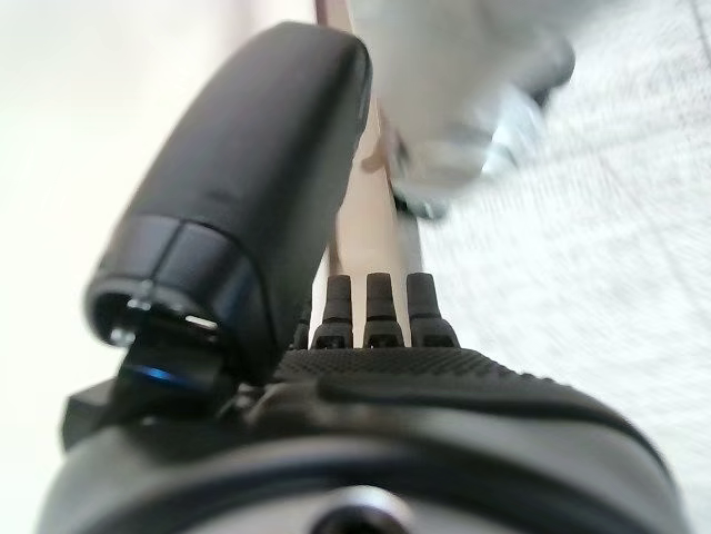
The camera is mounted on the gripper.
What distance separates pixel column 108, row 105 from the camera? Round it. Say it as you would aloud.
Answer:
Twenty-nine centimetres.
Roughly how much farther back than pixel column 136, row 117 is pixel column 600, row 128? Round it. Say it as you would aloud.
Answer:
Twenty-seven centimetres.
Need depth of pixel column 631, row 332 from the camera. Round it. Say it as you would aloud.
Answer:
Fifty-six centimetres.
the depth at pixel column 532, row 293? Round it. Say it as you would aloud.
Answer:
Fifty-nine centimetres.
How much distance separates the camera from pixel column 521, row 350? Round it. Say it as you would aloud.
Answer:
Sixty centimetres.
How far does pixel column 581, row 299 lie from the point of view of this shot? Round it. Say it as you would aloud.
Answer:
Fifty-seven centimetres.
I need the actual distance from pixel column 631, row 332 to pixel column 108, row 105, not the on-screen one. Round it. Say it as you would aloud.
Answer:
Seventy-nine centimetres.
